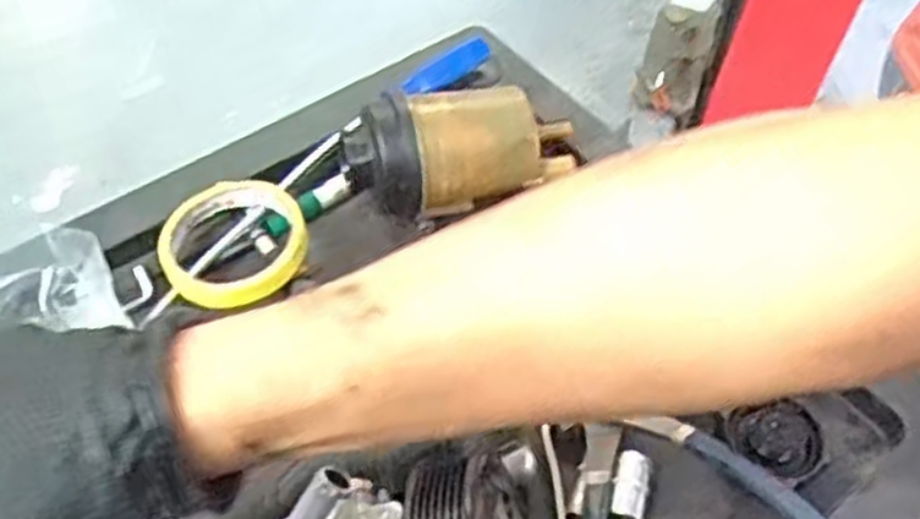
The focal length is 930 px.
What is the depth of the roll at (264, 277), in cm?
58.1
